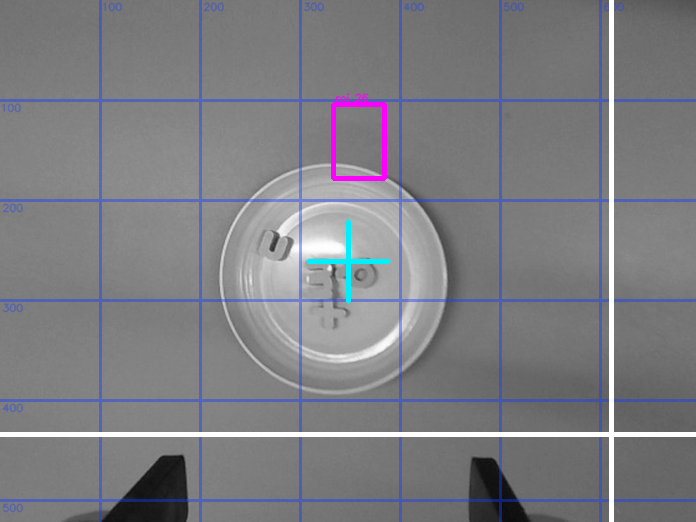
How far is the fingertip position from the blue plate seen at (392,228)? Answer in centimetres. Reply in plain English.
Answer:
About 29.1 cm from the blue plate seen at (392,228).
